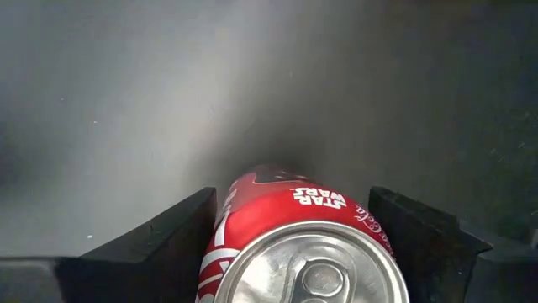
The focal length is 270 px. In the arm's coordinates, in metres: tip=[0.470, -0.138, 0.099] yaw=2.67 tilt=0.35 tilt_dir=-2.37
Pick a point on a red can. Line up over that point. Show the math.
Red can: pixel (294, 245)
Spot straight below the gripper: (296, 201)
Gap right in the image ≈ -0.008 m
Gap up in the image ≈ -0.004 m
Image right, in the arm's axes = (cos(yaw), sin(yaw)) = (cos(2.67), sin(2.67)) = (-0.891, 0.454)
Image up, in the arm's axes = (-sin(yaw), cos(yaw)) = (-0.454, -0.891)
Move = gap right · image right + gap up · image up = -0.008 · (-0.891, 0.454) + (-0.004) · (-0.454, -0.891) = (0.009, 0.000) m
New position = tip + move = (0.470, -0.138) + (0.009, 0.000) = (0.479, -0.138) m
Length of the move = √(0.009² + 0.000²) = 0.009 m
Lined up before moving (within 0.02 m)? 0.009 < 0.02, so yes
